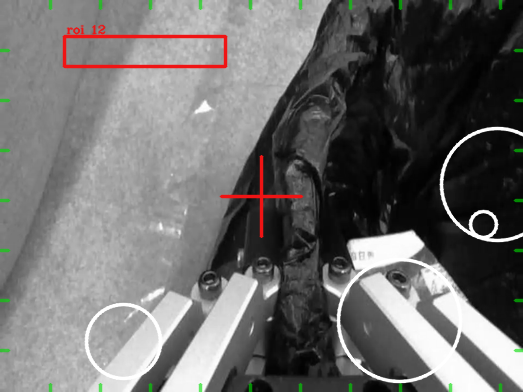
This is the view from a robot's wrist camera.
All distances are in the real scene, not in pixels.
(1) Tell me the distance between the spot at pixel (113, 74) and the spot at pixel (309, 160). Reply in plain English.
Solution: The Euclidean distance from the spot at pixel (113, 74) to the spot at pixel (309, 160) measures 16.4 in.
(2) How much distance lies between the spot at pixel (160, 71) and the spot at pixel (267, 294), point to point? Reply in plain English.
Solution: Straight-line distance, the spot at pixel (160, 71) to the spot at pixel (267, 294): 16.9 in.
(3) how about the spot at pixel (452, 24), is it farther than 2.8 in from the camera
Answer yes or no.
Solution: yes
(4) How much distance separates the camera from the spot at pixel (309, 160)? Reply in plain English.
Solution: Looking through the camera, the spot at pixel (309, 160) is about 4.3 in away.
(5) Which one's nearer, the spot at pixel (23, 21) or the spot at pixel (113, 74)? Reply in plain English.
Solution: From the camera's viewpoint, the closer of the spot at pixel (23, 21) and the spot at pixel (113, 74) is the spot at pixel (23, 21).
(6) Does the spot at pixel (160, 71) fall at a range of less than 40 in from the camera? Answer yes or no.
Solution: yes
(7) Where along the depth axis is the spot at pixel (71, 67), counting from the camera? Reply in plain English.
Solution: The spot at pixel (71, 67) appears at a camera distance of 14.1 in.
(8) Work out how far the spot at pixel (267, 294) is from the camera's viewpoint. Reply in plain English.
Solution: Along the camera's viewing axis, the spot at pixel (267, 294) is 3.4 in out.
